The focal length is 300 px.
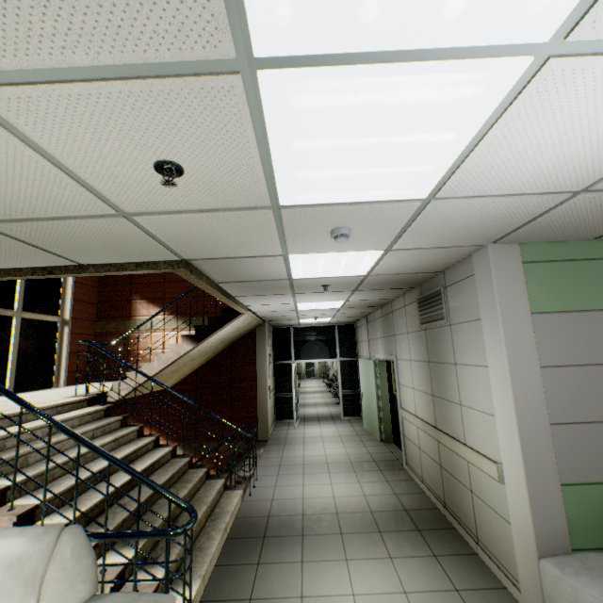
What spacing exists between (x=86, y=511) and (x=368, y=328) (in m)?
7.10

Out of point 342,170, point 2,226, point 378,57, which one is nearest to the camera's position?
point 378,57

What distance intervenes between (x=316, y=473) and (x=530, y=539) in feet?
12.9

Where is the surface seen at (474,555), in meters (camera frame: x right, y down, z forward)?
(1.94, 2.85, 3.39)

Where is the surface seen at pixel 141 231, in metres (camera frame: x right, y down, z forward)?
(-1.20, -0.53, 2.26)

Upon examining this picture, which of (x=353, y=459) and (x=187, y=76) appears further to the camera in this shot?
(x=353, y=459)

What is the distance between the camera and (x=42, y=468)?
3266mm

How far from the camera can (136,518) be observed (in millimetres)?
3441

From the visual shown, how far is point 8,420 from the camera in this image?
12.4 ft

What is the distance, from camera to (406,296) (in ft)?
17.7

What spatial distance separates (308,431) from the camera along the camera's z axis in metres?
9.02

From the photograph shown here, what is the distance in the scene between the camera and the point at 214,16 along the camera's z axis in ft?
2.80

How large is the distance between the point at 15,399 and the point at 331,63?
3.80 metres

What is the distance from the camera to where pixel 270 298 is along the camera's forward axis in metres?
5.25

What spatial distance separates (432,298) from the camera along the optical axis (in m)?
4.25

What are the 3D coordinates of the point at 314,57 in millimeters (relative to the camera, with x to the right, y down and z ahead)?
(42, -810, 999)

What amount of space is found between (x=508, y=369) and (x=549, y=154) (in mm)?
1921

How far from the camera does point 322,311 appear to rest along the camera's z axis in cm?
734

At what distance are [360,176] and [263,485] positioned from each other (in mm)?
5589

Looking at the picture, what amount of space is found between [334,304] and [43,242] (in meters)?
4.85

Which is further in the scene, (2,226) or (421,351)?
(421,351)

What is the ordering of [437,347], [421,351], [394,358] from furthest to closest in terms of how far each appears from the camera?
1. [394,358]
2. [421,351]
3. [437,347]

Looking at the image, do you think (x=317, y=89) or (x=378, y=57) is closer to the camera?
(x=378, y=57)
